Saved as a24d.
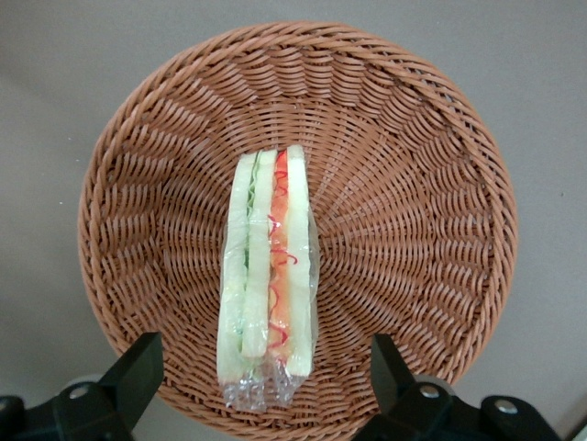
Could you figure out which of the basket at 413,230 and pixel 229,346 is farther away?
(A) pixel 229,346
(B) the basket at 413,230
B
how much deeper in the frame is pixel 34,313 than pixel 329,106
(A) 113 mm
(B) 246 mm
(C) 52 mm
C
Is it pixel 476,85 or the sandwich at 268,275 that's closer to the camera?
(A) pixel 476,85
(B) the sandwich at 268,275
B
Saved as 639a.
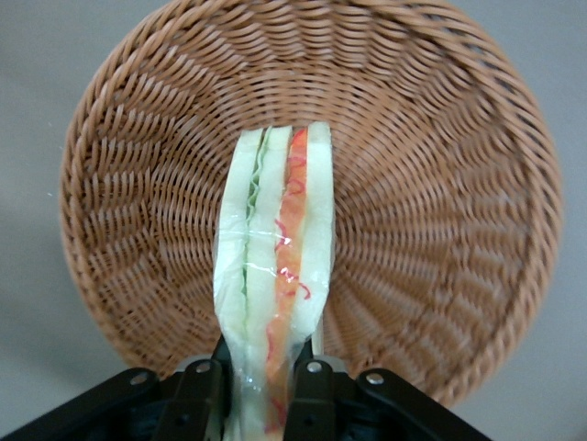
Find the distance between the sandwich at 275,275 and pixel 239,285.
15 mm
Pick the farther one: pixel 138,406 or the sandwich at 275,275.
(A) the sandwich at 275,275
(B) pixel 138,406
A
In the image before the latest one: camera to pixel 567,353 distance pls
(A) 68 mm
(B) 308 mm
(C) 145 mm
B
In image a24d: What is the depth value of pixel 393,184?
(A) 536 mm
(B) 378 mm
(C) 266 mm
C
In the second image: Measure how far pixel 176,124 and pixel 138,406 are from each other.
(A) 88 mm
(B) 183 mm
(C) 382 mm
B
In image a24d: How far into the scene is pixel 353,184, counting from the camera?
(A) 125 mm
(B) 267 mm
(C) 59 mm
B
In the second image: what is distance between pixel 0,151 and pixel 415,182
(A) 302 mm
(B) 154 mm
A
